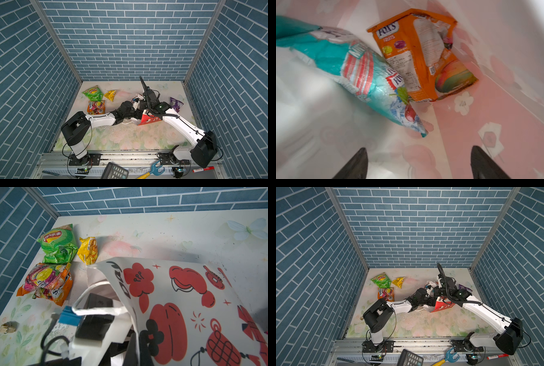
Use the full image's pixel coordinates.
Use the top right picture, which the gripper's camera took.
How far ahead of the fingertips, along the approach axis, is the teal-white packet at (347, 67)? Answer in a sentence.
Projected onto the approach axis, the distance from the fingertips to the teal-white packet at (347, 67) comes to 68 mm.
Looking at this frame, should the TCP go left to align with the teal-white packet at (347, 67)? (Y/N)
Y
